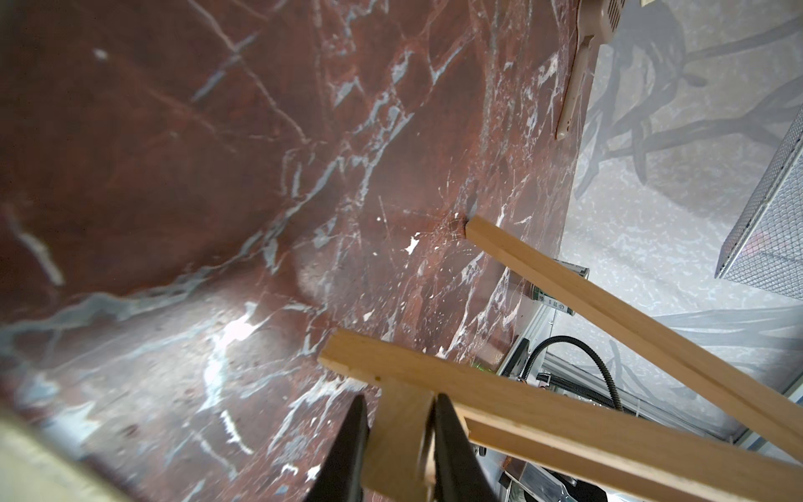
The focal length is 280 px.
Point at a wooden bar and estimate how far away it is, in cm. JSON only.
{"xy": [522, 257], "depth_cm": 20.5}
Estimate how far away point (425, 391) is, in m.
0.094
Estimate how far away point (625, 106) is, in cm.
44.8
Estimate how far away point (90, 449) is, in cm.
8.6
